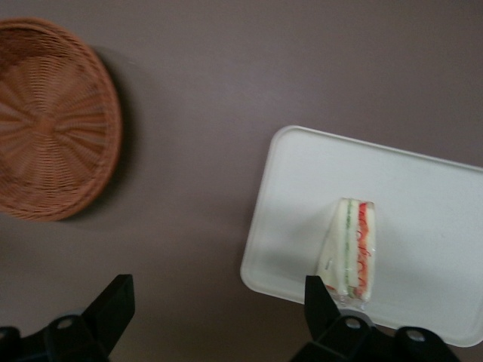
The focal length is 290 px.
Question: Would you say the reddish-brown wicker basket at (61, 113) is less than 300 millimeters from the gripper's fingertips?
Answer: no

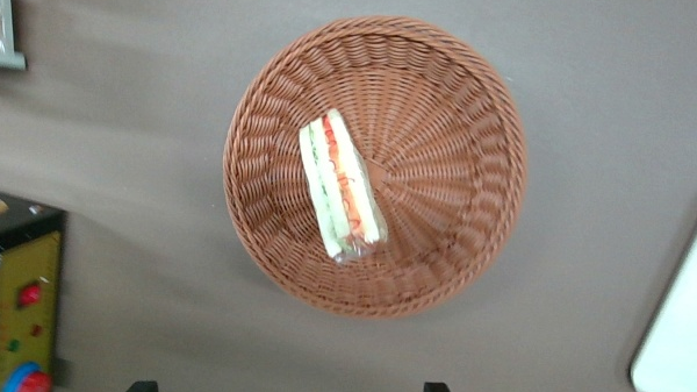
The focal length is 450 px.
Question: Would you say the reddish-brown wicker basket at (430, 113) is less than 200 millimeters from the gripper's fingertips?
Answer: no

